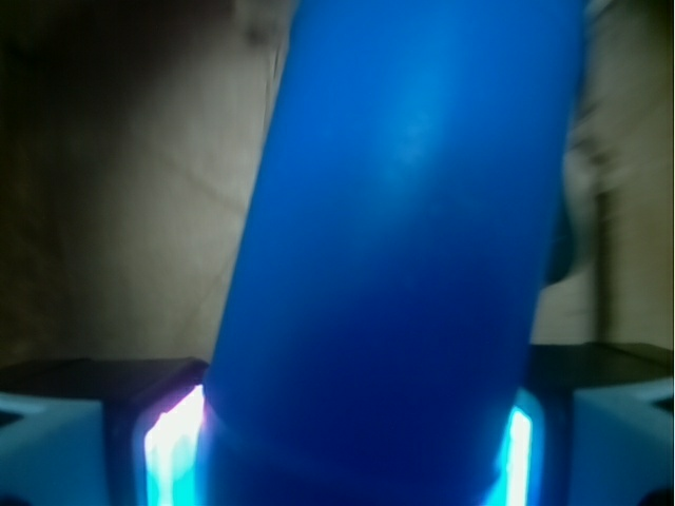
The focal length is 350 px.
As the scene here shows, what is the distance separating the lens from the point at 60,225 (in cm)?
12.0

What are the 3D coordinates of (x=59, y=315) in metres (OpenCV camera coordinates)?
(-0.096, 0.021, 0.122)

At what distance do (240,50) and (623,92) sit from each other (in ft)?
0.41

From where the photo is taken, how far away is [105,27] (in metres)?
0.11

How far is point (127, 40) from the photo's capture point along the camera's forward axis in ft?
0.37

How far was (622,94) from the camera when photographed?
10.0 cm

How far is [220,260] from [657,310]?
14.8 centimetres

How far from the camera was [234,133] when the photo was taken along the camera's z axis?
0.12 m

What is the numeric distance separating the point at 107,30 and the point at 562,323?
185 mm

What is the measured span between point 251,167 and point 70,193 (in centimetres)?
6.7

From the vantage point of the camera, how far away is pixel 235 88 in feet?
0.37

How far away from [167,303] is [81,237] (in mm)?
39

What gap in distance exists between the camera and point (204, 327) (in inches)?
4.71

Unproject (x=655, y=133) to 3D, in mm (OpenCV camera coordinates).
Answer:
(109, -41, 100)

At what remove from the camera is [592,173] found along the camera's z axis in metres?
0.10

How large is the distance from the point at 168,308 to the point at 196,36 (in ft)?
0.30

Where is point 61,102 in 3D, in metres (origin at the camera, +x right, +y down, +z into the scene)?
(-0.093, -0.056, 0.117)

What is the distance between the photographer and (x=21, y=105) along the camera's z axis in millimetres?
116
